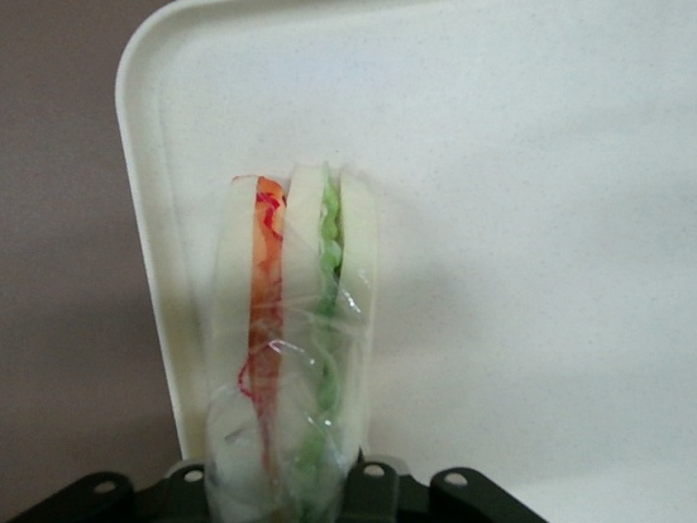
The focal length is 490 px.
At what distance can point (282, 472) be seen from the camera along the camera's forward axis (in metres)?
0.107

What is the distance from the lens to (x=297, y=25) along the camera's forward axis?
0.600 ft

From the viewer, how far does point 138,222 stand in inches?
7.48

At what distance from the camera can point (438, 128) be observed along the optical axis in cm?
18.3

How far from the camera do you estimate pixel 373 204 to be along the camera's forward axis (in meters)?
0.175

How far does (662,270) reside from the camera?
0.601 feet

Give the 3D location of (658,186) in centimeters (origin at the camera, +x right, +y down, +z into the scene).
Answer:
(11.5, -2.8, 17.9)

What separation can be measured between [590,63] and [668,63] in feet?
0.090

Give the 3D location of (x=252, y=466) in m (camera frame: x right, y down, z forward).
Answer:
(-0.021, 0.046, 0.108)

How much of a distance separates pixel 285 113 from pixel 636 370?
6.66 inches

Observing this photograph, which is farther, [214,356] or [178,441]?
[178,441]

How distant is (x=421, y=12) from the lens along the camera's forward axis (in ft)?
0.586

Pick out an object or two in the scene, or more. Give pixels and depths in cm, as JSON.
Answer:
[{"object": "sandwich", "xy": [292, 343], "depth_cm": 12.6}]

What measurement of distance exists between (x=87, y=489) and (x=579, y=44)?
7.93 inches

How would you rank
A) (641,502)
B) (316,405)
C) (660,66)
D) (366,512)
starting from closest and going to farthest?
(366,512) → (316,405) → (660,66) → (641,502)

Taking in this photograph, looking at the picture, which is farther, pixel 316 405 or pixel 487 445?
pixel 487 445

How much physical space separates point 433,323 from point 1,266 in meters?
0.180

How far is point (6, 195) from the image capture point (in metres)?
0.202
